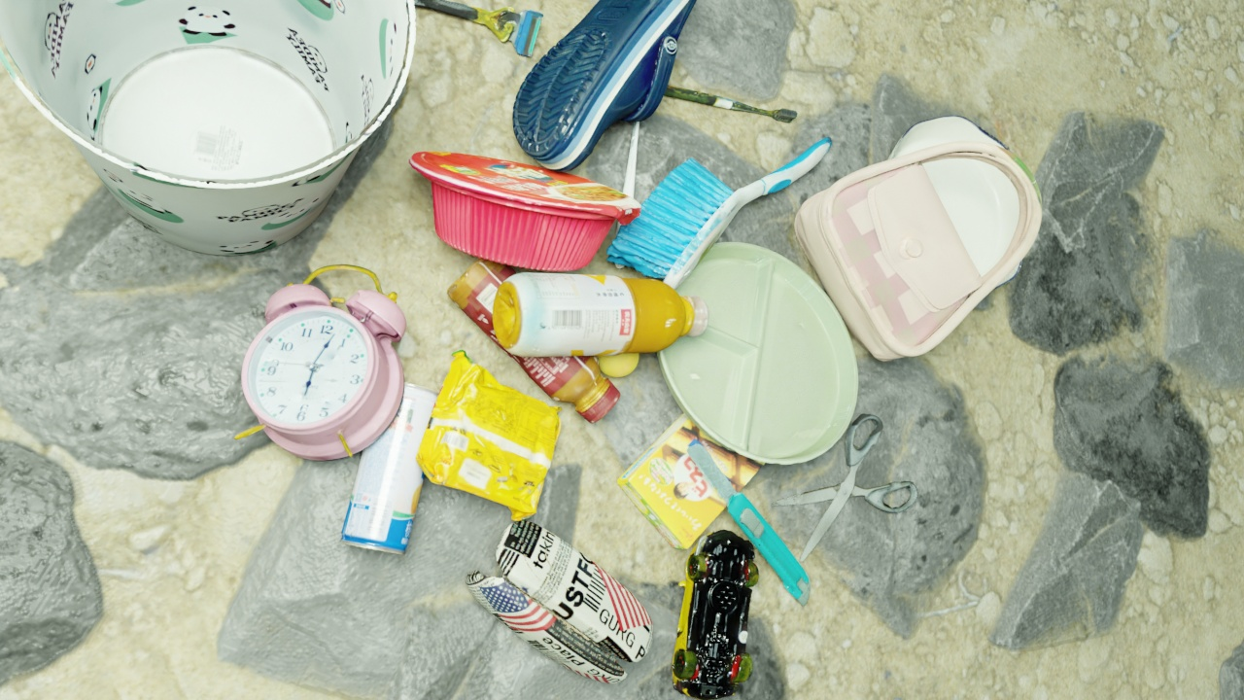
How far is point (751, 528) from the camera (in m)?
0.835
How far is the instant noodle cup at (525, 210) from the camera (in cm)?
75.3
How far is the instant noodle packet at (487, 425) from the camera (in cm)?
74.6
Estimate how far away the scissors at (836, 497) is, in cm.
91.9
